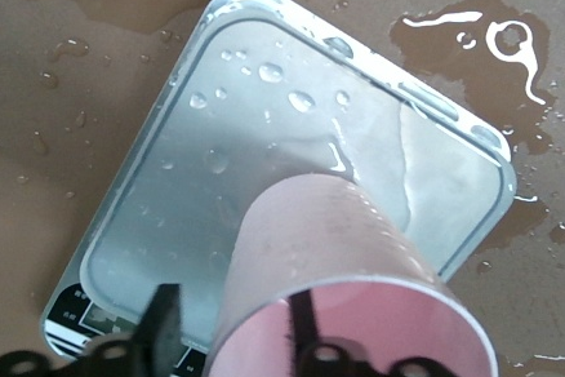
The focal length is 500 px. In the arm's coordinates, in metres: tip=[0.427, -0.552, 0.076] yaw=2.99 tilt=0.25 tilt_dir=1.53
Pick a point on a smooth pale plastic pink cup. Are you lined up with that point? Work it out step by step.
Smooth pale plastic pink cup: pixel (314, 234)
Where the gripper would land: (233, 332)
Error right in the image ≈ 0.025 m
Error up in the image ≈ 0.041 m
Image right, in the arm's axes = (cos(yaw), sin(yaw)) = (cos(2.99), sin(2.99)) = (-0.989, 0.151)
Image up, in the arm's axes = (-sin(yaw), cos(yaw)) = (-0.151, -0.989)
Move = error right · image right + error up · image up = 0.025 · (-0.989, 0.151) + 0.041 · (-0.151, -0.989) = (-0.031, -0.037) m
Target = tip + move = (0.427, -0.552) + (-0.031, -0.037) = (0.396, -0.589) m
Length of the move = √((-0.031)² + (-0.037)²) = 0.048 m
Lined up (within 0.02 m)? 0.048 ≥ 0.02, so no
